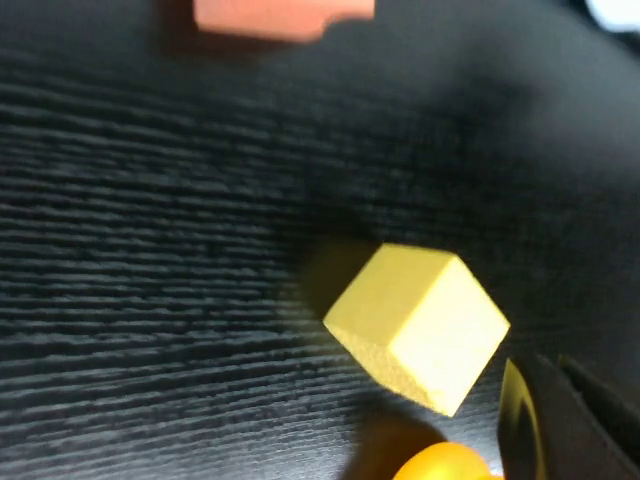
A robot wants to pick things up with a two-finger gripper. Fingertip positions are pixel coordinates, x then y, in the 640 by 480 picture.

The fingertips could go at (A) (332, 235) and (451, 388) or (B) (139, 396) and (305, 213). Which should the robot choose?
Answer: A

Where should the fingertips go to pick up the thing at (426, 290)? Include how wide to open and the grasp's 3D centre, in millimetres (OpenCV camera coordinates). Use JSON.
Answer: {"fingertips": [[341, 399], [431, 244]], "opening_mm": 64, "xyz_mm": [25, 24, 208]}

